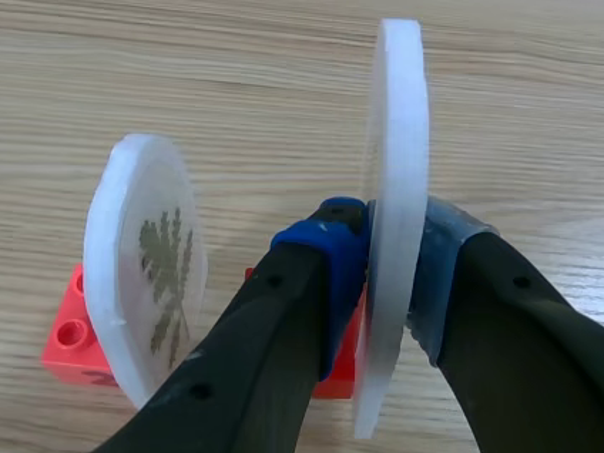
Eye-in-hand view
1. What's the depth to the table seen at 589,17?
0.272 m.
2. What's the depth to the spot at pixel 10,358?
0.180 m.
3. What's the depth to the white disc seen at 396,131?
0.089 m.
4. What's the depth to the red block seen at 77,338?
0.162 m.
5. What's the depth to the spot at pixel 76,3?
0.261 m.
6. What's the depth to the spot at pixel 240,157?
0.220 m.
